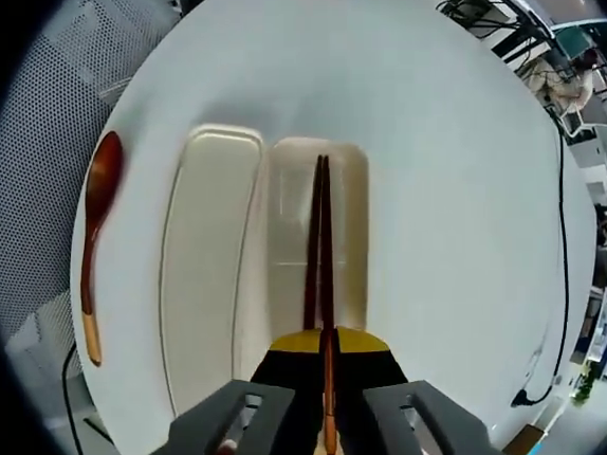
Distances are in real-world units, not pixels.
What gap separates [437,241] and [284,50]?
0.18 meters

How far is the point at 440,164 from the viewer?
13.9 cm

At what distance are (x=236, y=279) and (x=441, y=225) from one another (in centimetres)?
13.9

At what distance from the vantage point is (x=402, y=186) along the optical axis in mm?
134

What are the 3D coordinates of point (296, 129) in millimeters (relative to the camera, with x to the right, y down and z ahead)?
(-5, -60, 129)

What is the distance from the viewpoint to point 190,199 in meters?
0.12

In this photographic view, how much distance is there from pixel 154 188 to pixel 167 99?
0.07 m

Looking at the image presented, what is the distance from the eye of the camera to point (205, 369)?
115mm

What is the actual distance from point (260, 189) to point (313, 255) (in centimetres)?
4.7

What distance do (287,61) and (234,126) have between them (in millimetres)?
66

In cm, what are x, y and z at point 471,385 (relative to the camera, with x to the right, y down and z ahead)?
(16.7, 16.5, 13.7)

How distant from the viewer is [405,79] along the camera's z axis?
14.0cm

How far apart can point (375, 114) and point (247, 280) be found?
13.5 centimetres

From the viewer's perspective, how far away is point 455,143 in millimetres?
142

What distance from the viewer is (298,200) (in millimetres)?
125

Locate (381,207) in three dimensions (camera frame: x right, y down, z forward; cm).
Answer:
(4.7, -1.2, 13.2)

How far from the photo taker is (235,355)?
11.8 centimetres

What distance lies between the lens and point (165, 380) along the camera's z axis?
4.34 inches

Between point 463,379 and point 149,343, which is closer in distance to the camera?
point 149,343
